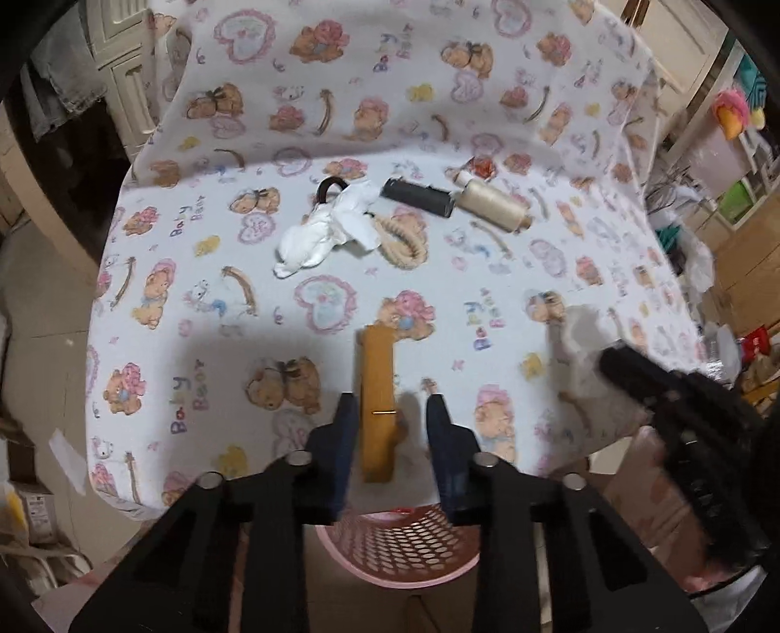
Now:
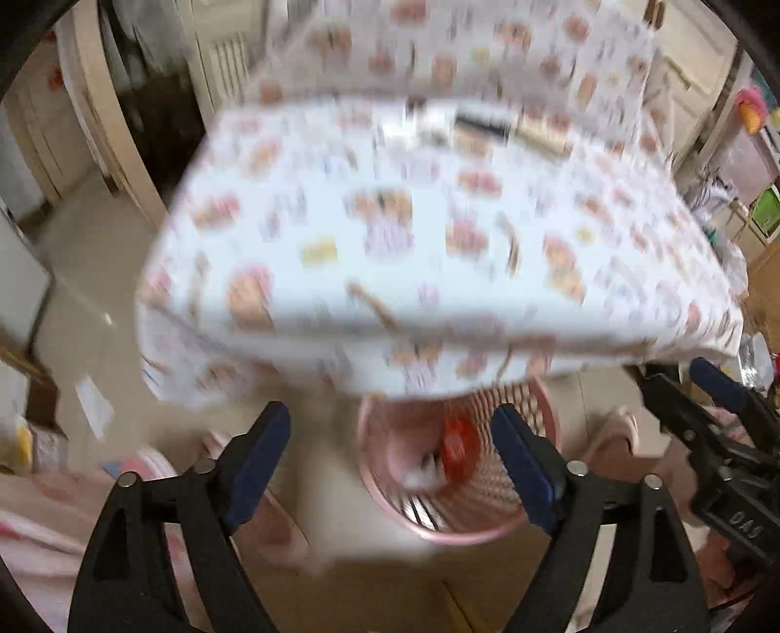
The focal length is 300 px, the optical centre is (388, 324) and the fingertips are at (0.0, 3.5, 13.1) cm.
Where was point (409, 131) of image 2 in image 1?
[317, 235]
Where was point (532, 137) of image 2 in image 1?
[481, 210]
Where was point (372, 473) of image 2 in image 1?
[341, 552]
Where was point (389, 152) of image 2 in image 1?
[292, 270]
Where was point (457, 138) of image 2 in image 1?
[382, 222]
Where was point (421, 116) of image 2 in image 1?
[335, 204]
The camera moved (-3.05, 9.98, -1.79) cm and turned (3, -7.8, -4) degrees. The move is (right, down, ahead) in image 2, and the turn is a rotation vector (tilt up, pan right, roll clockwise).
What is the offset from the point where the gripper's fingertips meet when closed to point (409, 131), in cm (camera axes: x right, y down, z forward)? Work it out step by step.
In image 1: (317, 235)
Lens distortion: too large to triangulate
Depth by eye ≈ 18.1 cm
Right of the camera ≈ 1.5 cm
Down from the camera ≈ -13.8 cm
From the fingertips = (right, down, depth) - fingertips = (1.5, -13.8, 18.1) - (0.0, 3.5, 13.1) = (1.5, -17.3, 5.0) cm
Between the fingers? no
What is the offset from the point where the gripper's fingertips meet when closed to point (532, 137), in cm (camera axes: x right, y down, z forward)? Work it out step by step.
In image 1: (481, 210)
Lens distortion: too large to triangulate
Depth by eye ≈ 20.6 cm
Right of the camera ≈ 12.8 cm
Down from the camera ≈ -16.8 cm
From the fingertips = (right, down, depth) - fingertips = (12.8, -16.8, 20.6) - (0.0, 3.5, 13.1) = (12.8, -20.3, 7.5) cm
Between the fingers? no
